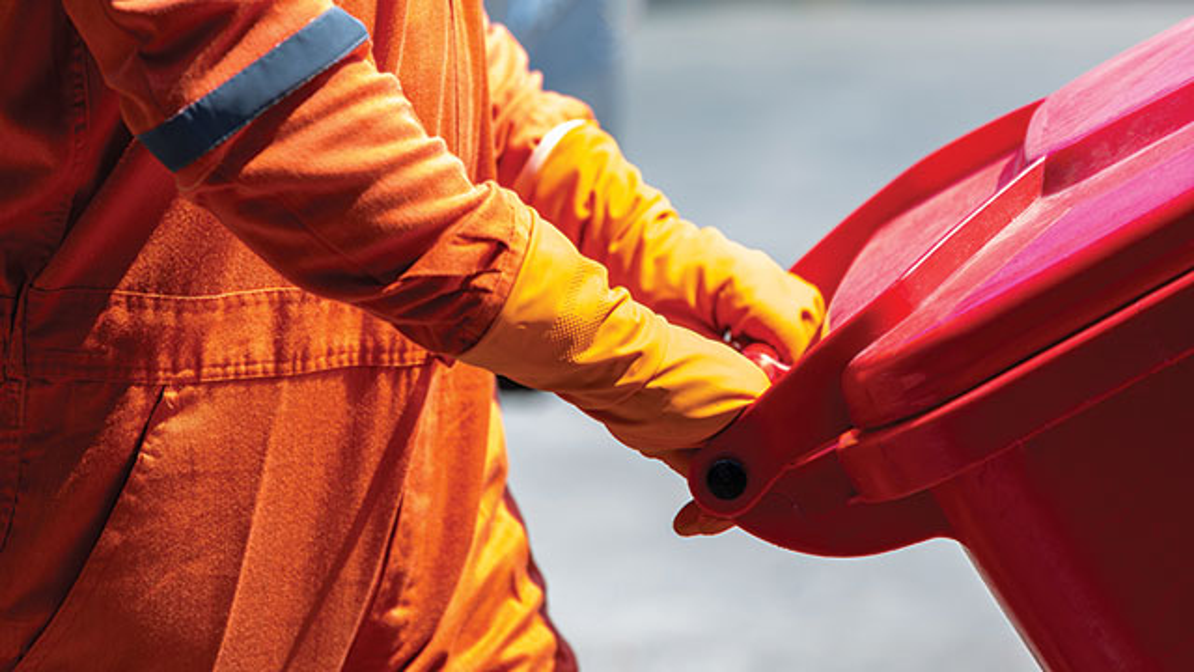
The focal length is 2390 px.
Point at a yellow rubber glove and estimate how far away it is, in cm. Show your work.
Pixel: (663, 245)
Endpoints: (532, 155), (808, 342)
Size in the image = √((808 - 532)² + (342 - 155)²) = 333 px
Real size ≈ 23.0 cm
Depth = focal length · real size / size in the image = 2390 · 23.0 / 333 = 165.1 cm
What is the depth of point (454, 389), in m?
1.54
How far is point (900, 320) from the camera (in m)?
1.37
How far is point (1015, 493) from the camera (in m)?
1.34
